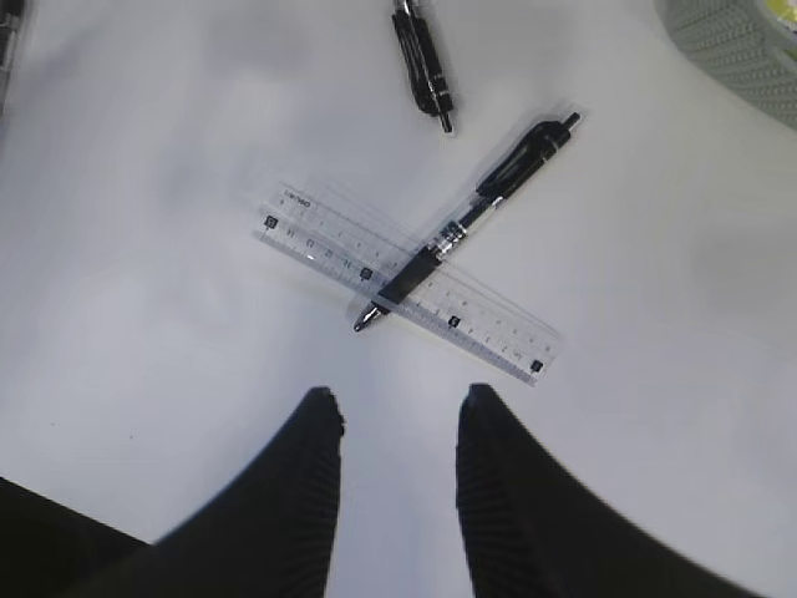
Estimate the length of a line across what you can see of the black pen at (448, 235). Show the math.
Physical size ~ 13.9 cm
Endpoints: (354, 330), (562, 122)
Size in pixels = sqrt((562 - 354)**2 + (330 - 122)**2) = 294 px
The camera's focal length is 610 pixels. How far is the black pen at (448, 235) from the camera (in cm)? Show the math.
Distance = focal length * physical size / size in pixels = 610 * 13.9 / 294 = 28.8 cm
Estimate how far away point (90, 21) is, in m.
0.284
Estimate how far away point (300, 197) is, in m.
0.296
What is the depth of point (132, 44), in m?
0.286
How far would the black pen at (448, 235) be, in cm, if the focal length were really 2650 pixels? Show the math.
Distance = focal length * physical size / size in pixels = 2650 * 13.9 / 294 = 125.3 cm
